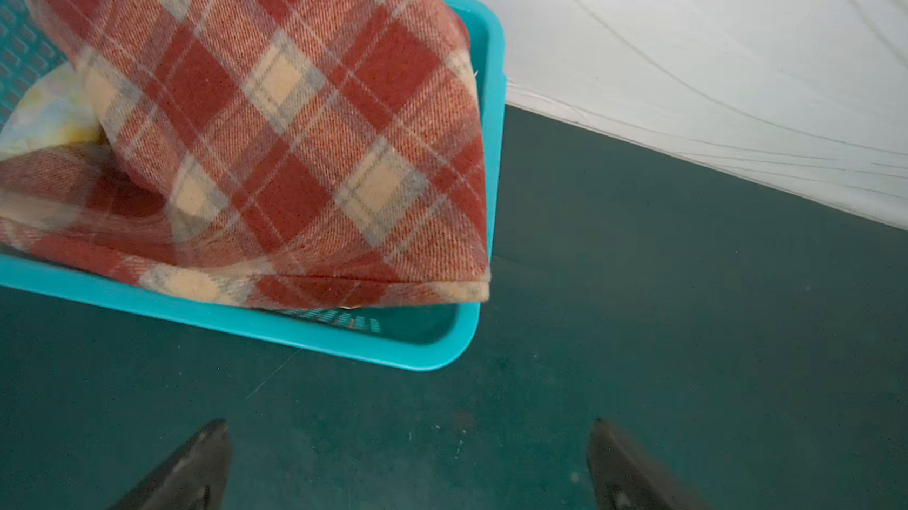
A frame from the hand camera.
The straight-line distance between the gripper tips and the plaid cloth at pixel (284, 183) is 6.7 inches.
